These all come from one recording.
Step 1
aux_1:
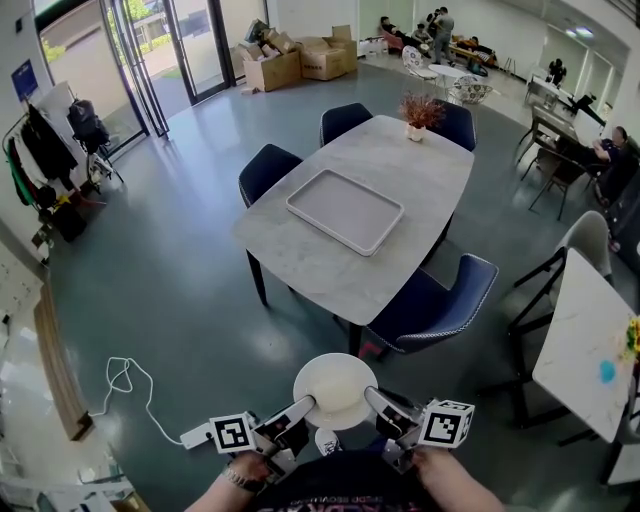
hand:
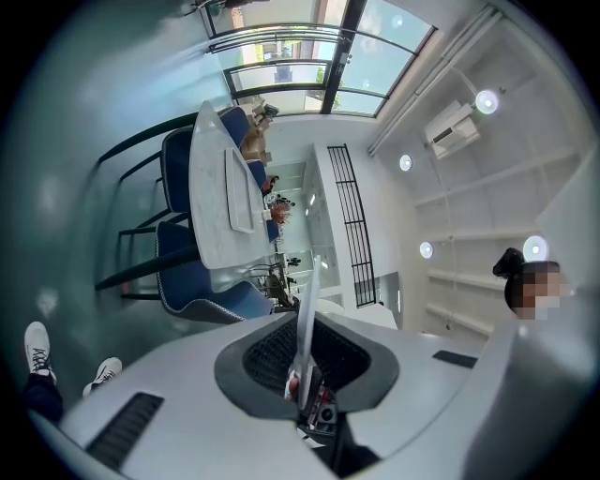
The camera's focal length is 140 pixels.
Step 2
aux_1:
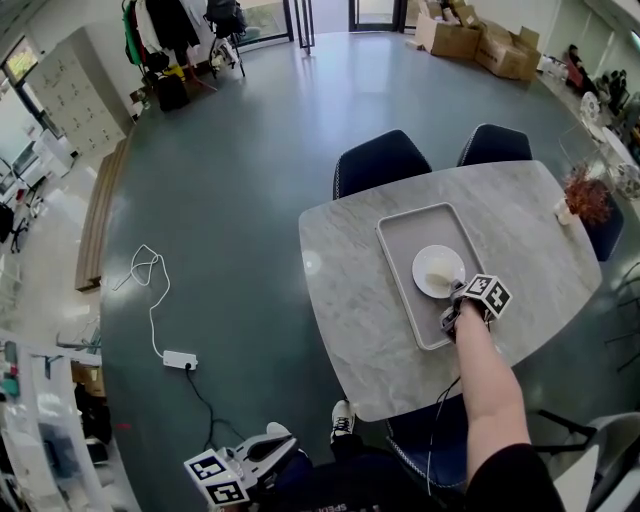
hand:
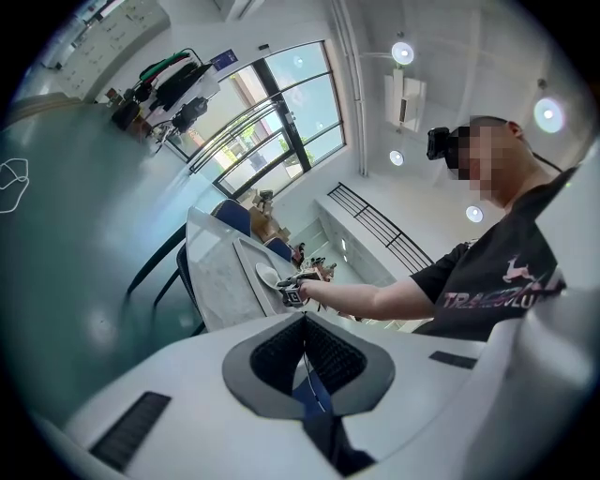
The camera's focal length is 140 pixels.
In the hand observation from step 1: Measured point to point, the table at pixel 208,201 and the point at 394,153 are 21.9 ft apart.
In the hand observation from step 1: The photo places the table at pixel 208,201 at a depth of 1.3 ft.
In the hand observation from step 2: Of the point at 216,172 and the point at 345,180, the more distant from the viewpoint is the point at 345,180.
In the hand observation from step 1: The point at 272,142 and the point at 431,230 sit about 20.7 ft from each other.
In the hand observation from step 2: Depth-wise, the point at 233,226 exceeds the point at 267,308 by 1.0 ft.
